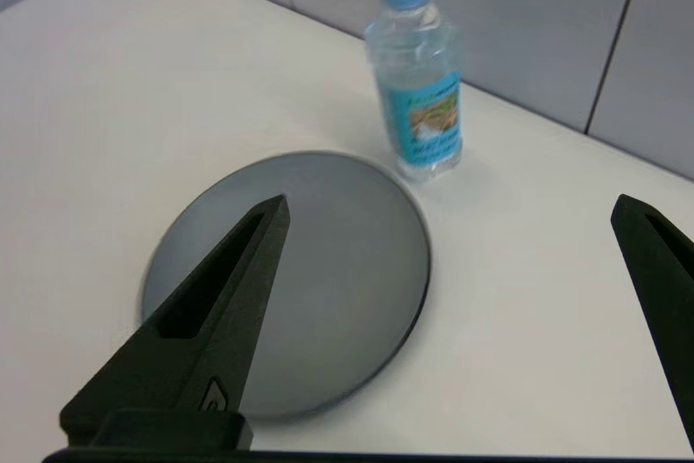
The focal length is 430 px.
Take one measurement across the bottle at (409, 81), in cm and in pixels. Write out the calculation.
Physical span ~ 6.0 cm
Endpoints: (377, 87), (460, 73)
Span in the image = sqrt((460 - 377)**2 + (87 - 73)**2) = 84 px
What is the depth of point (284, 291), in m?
0.331
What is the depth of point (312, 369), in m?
0.288
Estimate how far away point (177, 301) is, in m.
0.085
